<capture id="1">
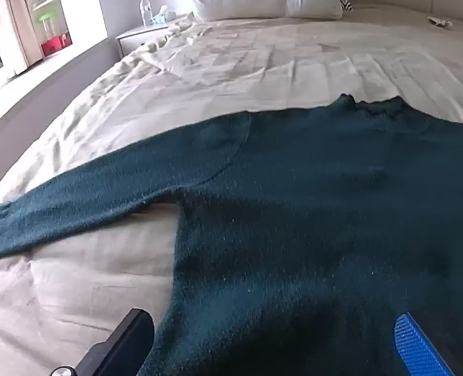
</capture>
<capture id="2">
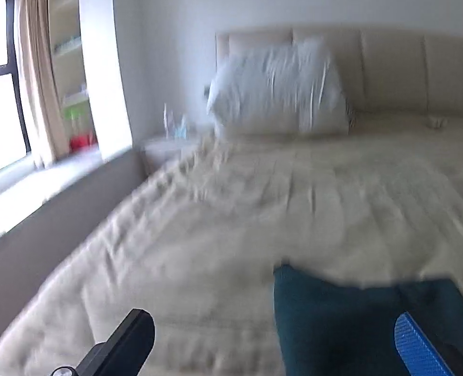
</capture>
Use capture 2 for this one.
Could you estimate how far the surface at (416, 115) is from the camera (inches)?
64.8 inches.
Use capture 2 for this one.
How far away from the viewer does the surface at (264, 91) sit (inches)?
48.3 inches.
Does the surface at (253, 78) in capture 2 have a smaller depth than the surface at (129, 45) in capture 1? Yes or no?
Yes.
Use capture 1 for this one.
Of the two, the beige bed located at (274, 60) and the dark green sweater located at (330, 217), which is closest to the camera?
The dark green sweater.
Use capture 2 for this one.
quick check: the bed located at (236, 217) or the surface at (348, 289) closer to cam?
The surface at (348, 289).
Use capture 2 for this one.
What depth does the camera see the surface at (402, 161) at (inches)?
35.4 inches.
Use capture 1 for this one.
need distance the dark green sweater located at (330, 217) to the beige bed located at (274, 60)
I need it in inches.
19.0 inches.
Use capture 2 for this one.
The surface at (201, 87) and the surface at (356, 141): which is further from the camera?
The surface at (201, 87).
